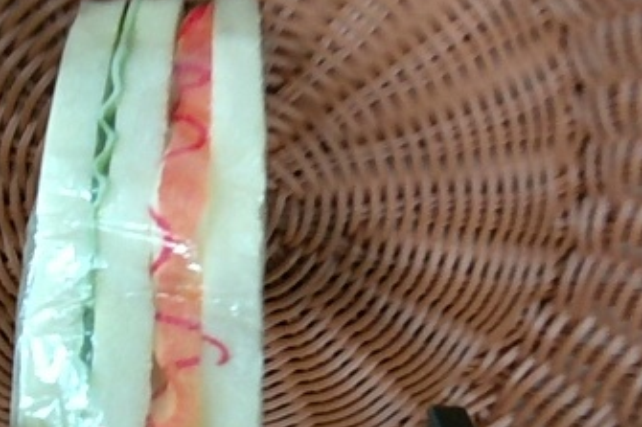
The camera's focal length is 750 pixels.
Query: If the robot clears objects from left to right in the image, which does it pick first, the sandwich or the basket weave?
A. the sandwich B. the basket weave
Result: A.
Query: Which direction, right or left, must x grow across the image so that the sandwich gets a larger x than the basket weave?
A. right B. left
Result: B.
